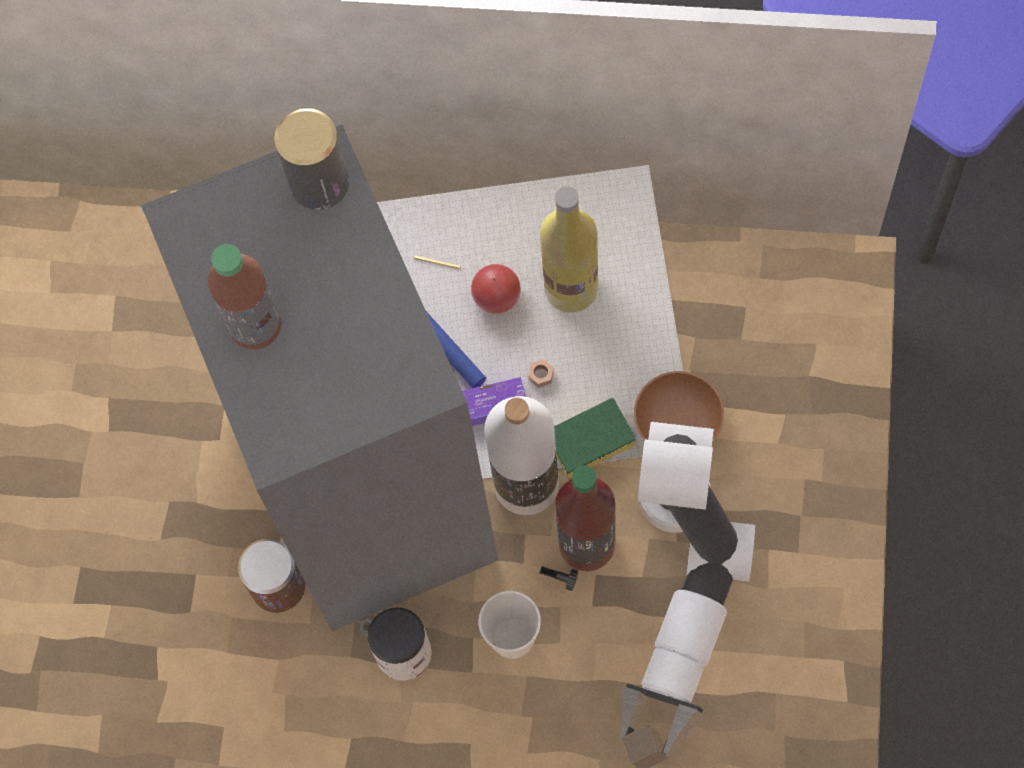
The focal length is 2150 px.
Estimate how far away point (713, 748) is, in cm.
279.0
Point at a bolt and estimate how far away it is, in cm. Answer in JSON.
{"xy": [561, 576], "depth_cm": 285.7}
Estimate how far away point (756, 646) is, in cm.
283.4
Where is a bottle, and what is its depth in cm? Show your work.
Pixel: (586, 520)
Opposite edges: (556, 518), (614, 518)
Span in pixels = 614 − 556 = 58 px
Physical span ≈ 7.3 cm
Distance from the camera = focal length × physical span / span in pixels = 2150 × 7.3 / 58 = 270.6 cm
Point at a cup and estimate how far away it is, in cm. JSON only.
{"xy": [510, 623], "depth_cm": 285.5}
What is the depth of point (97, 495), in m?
2.946
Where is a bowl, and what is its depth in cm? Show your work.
Pixel: (679, 403)
Opposite edges: (635, 405), (723, 407)
Span in pixels = √((723 − 635)² + (407 − 405)²) = 88 px
Physical span ≈ 12.0 cm
Distance from the camera = focal length × physical span / span in pixels = 2150 × 12.0 / 88 = 293.2 cm
